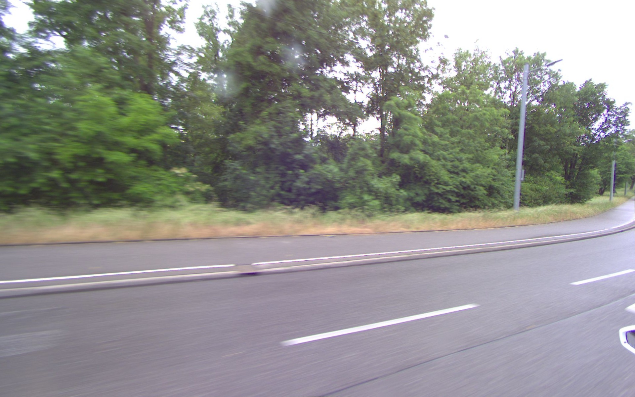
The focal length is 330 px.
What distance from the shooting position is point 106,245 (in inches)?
300

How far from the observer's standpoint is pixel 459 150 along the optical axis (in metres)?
20.9

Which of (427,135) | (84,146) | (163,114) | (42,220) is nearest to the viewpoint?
(42,220)

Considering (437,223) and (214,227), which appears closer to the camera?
(214,227)

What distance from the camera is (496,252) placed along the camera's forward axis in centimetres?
966

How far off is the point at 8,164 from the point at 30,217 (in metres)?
2.26

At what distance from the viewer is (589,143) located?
38435 millimetres

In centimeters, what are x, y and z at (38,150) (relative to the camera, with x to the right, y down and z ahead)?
(-903, -156, 1044)

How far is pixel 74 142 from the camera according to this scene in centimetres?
1068

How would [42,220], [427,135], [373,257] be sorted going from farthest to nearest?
[427,135], [42,220], [373,257]

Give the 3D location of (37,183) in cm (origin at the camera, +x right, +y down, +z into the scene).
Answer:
(-898, -55, 1034)

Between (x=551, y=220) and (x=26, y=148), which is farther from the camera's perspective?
(x=551, y=220)

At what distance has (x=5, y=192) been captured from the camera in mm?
10552

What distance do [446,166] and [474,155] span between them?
2773mm

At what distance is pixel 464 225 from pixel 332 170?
20.6ft

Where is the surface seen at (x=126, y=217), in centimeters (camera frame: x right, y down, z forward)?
(-571, 46, 960)

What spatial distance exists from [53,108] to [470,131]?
2113cm

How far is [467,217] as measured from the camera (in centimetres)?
1521

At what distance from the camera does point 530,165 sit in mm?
32404

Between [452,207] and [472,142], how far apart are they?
473 centimetres

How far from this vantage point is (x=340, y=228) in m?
11.3

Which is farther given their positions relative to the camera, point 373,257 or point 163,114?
point 163,114

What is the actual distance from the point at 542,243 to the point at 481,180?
739 centimetres
